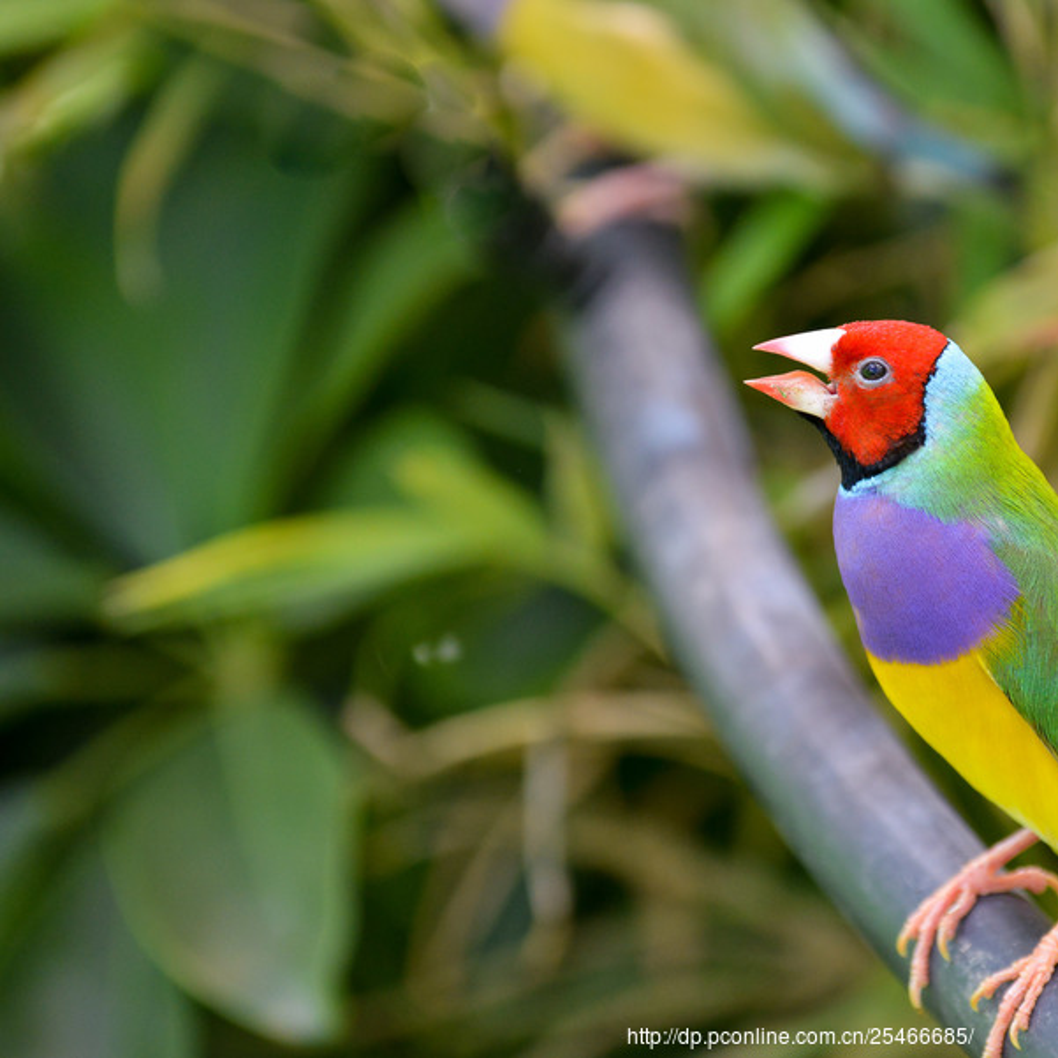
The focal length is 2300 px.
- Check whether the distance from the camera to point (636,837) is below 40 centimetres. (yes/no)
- no
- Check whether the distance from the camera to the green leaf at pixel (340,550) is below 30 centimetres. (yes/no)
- no
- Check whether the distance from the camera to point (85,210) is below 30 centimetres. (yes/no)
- no
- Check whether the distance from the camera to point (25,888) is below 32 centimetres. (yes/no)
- no
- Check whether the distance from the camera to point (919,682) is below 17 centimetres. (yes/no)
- no
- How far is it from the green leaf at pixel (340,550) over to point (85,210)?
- They're about 0.152 metres apart.
